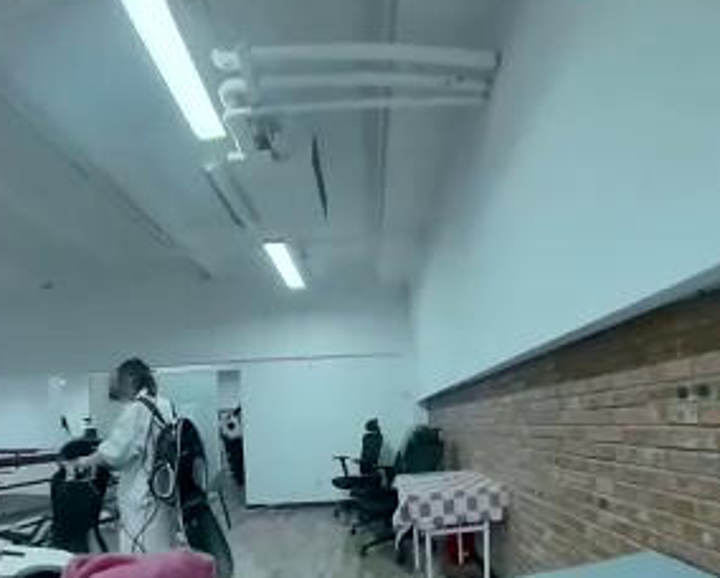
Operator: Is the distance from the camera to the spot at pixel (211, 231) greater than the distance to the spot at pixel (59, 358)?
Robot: no
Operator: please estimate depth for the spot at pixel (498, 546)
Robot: 1.83m
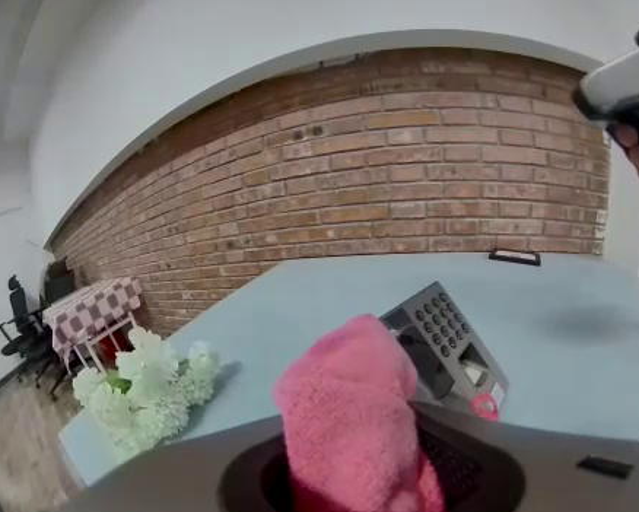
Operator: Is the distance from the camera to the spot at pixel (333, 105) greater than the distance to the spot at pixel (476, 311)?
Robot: yes
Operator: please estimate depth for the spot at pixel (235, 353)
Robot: 0.31m
